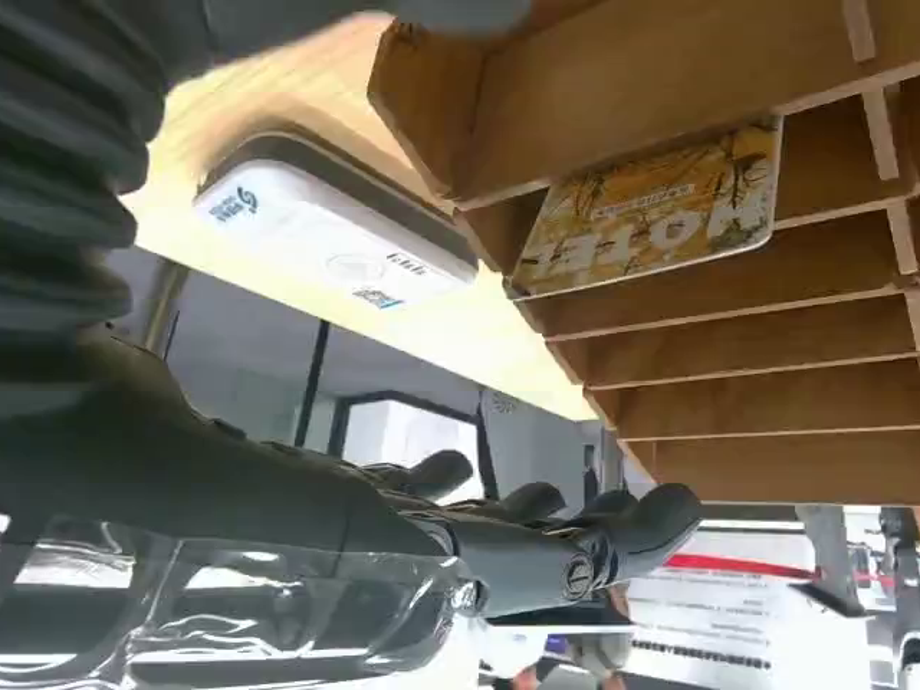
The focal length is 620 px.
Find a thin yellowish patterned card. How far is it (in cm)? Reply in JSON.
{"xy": [672, 209], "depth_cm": 12.2}
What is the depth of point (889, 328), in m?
0.163
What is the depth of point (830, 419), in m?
0.185
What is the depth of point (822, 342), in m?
0.170
